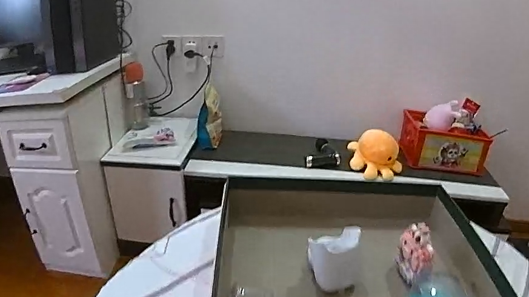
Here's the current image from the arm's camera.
If the low cabinet seen at (x=257, y=150) were picked up and set down at the red crate seen at (x=447, y=147), it would have traveled across the image to the right.
In camera directions, the white cup seen at (x=334, y=258) must be moved to the low cabinet seen at (x=257, y=150) by 7.2 cm left, 23.7 cm up and 101.4 cm forward.
The monitor is placed, relative to the red crate seen at (x=447, y=147), to the left in this shot.
toward the monitor, the camera-relative depth direction for the white cup: farther
Pushing the white cup to the orange plush octopus moves it, in depth from the camera, farther
to get centred horizontally in the frame, the orange plush octopus needs to go left.
Toward the monitor, the white cup must move in the image in this vertical direction: up.
